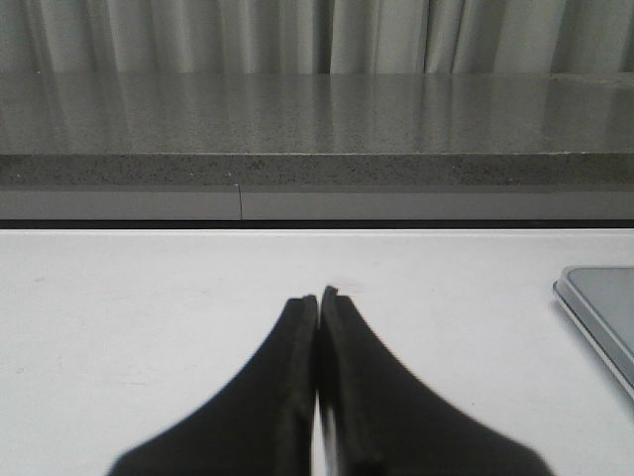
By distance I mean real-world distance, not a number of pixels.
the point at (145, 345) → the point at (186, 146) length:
26.5 cm
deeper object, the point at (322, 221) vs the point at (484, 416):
the point at (322, 221)
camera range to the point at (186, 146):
58.3 cm
